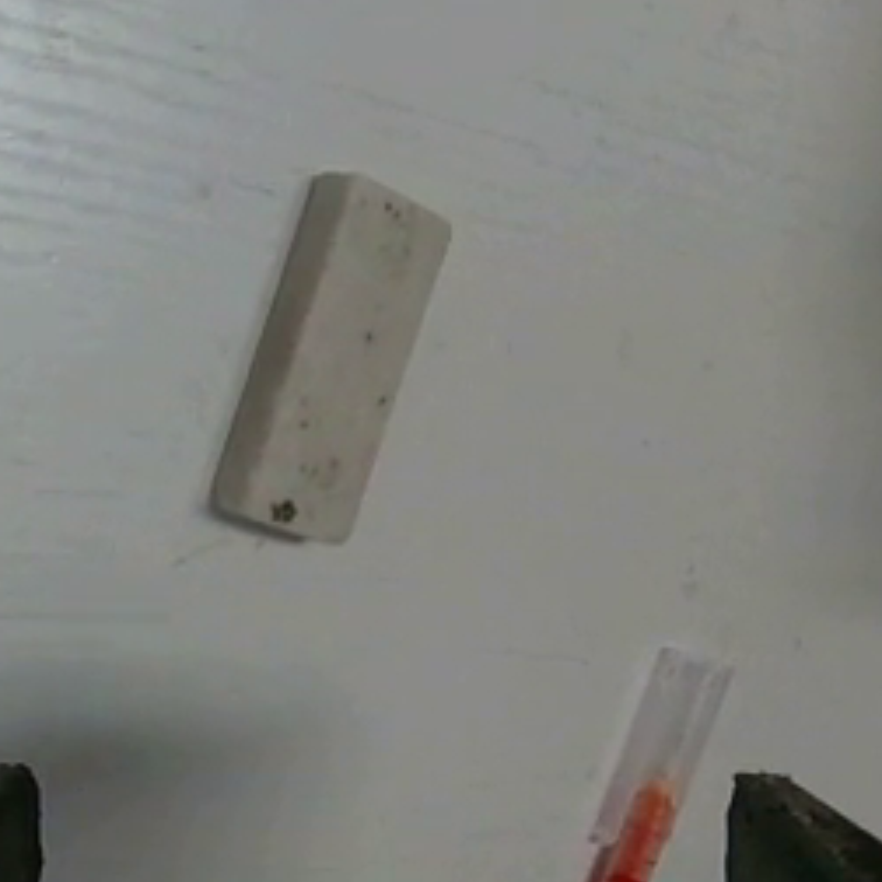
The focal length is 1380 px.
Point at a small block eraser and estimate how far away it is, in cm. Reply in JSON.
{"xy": [369, 250], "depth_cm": 20.8}
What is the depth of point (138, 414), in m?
0.203
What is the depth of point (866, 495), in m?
0.313
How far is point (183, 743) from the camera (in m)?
0.221
